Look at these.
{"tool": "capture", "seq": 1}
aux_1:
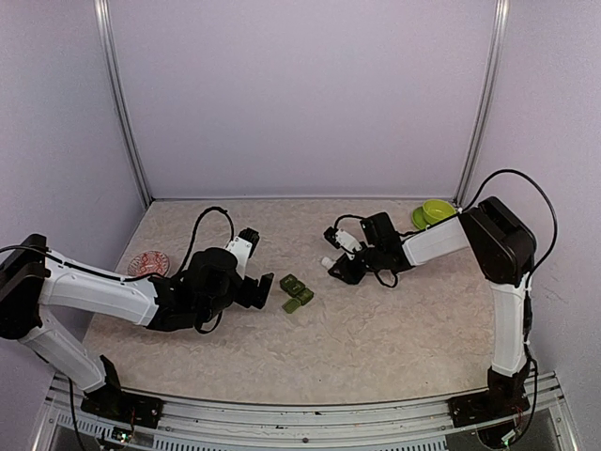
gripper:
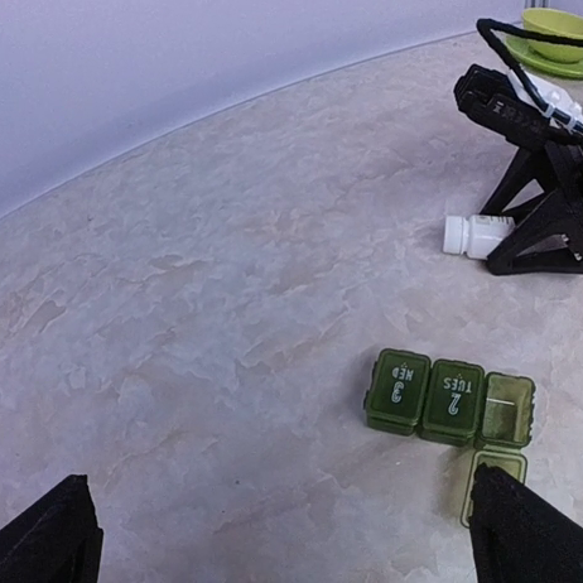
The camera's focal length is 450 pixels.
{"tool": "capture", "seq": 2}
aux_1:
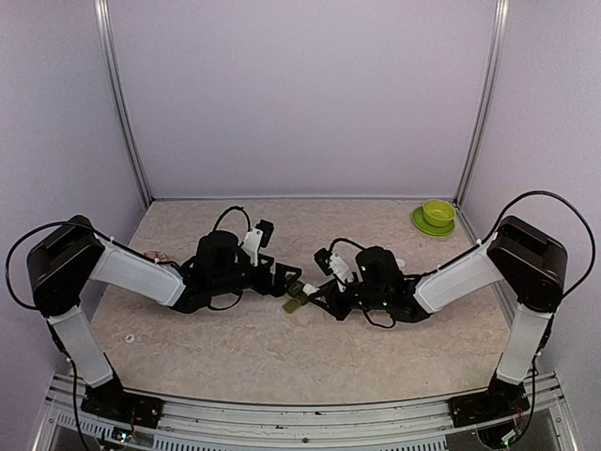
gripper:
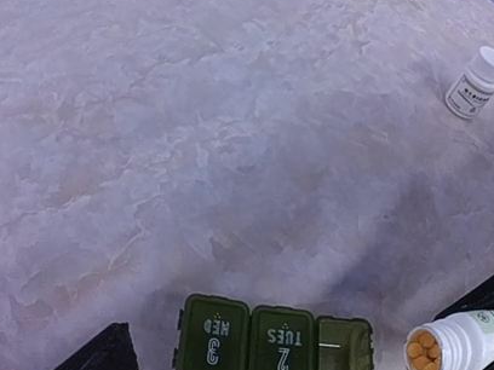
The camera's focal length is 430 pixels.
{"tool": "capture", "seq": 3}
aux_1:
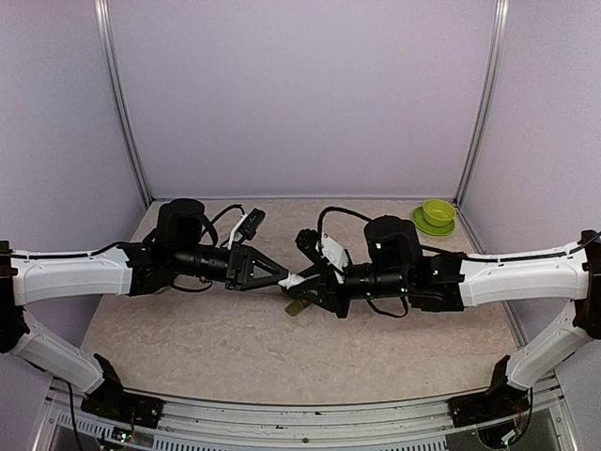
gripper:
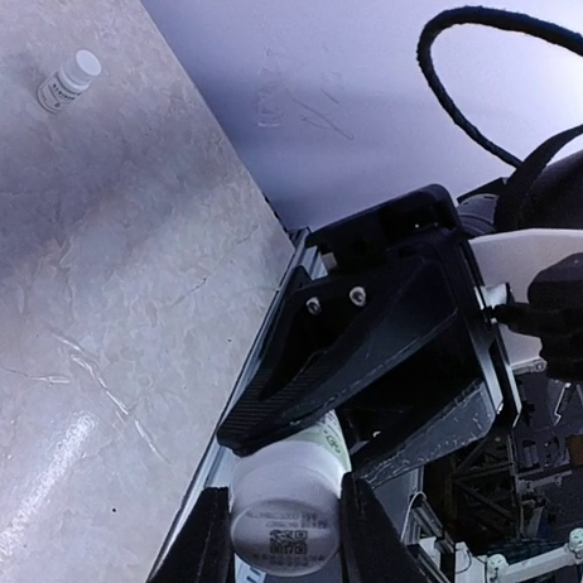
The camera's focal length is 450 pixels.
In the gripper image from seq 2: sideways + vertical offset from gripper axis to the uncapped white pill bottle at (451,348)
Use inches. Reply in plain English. Shift 1.8 inches to the right and 1.4 inches down.
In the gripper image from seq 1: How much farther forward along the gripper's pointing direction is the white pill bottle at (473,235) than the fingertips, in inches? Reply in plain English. Approximately 7.9 inches.
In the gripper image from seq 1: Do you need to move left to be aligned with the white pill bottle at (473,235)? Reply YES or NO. NO.
